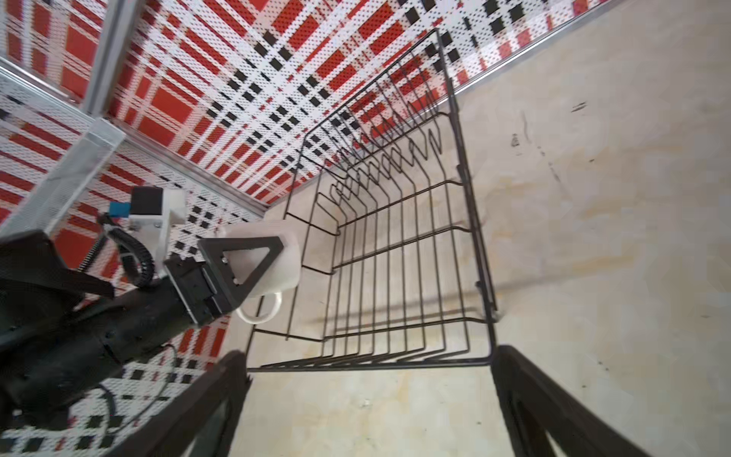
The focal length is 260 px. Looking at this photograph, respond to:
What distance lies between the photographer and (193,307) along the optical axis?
22.8 cm

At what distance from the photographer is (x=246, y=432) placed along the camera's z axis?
1.498 ft

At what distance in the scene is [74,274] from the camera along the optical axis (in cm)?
20.3

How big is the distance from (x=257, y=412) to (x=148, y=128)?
2.247ft

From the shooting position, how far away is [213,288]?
23.7 cm

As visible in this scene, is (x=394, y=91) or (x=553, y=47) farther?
(x=394, y=91)

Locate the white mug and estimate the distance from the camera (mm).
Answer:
(289, 268), 308 mm

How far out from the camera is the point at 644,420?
0.188m

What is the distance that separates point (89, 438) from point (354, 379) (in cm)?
57.2

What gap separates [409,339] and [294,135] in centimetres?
54.4

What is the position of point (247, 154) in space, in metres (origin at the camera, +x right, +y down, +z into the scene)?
(-0.347, -0.182, 0.720)

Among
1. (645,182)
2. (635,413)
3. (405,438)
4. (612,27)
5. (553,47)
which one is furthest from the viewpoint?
(553,47)

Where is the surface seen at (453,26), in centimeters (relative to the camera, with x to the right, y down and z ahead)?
(14.6, -32.4, 44.9)

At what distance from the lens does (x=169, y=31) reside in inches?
18.50

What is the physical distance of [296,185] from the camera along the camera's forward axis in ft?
2.686

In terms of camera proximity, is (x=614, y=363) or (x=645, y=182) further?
(x=645, y=182)

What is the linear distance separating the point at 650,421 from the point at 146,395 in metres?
0.836

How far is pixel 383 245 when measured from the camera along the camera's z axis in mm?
434
